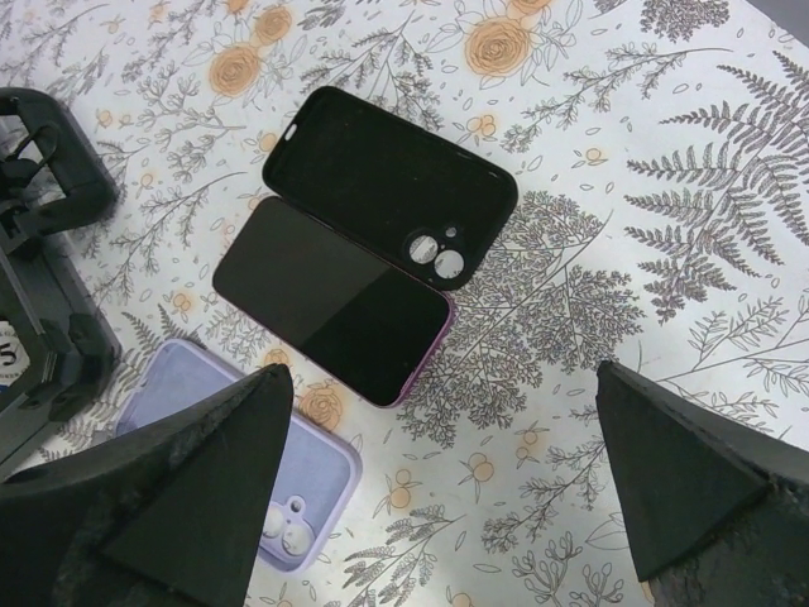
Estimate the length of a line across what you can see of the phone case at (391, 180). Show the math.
Actual size ≈ 7.6 cm
Edges: (356, 241), (422, 129)
Apparent size = √((422 - 356)² + (241 - 129)²) = 130 px
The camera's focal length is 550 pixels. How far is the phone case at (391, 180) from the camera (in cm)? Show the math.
Depth = focal length · actual size / apparent size = 550 · 7.6 / 130 = 32.2 cm
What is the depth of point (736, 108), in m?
0.288
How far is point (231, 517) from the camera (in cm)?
11.0
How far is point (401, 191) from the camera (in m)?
0.318
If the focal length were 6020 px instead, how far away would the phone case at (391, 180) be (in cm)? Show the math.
Depth = focal length · actual size / apparent size = 6020 · 7.6 / 130 = 351.9 cm
